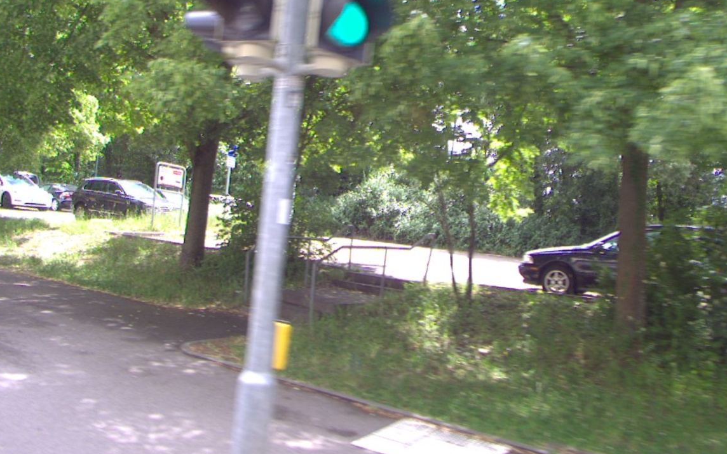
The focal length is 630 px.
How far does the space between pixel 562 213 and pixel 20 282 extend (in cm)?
2533

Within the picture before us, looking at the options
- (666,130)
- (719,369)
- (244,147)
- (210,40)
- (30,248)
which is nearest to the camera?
(210,40)

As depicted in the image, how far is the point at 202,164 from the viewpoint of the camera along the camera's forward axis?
12.3 m

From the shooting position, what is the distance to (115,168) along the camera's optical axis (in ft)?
155

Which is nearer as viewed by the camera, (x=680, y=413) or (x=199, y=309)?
(x=680, y=413)

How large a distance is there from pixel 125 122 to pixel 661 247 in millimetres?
10127

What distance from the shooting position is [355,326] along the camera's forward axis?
8.85m

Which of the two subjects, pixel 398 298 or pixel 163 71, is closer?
pixel 163 71

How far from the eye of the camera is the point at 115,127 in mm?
12581

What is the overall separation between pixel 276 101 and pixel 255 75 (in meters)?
0.18

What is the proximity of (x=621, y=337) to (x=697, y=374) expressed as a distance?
3.54 ft

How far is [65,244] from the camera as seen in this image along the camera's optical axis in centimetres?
1507

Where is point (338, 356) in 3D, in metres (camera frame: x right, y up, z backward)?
(-0.29, -1.43, -7.10)

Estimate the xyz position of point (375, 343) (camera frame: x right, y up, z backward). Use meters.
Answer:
(0.15, -1.38, -7.68)

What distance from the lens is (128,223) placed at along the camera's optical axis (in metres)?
19.2

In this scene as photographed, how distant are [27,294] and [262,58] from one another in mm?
8275

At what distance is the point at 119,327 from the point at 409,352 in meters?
3.56

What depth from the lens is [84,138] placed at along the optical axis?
2066 centimetres

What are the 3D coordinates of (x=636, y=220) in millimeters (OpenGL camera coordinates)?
(3436, 80, -7930)

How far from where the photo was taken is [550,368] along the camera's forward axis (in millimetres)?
7258

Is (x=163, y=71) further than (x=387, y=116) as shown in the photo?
Yes

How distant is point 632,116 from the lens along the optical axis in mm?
4285

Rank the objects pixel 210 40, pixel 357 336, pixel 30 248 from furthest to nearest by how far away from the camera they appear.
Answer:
pixel 30 248
pixel 357 336
pixel 210 40
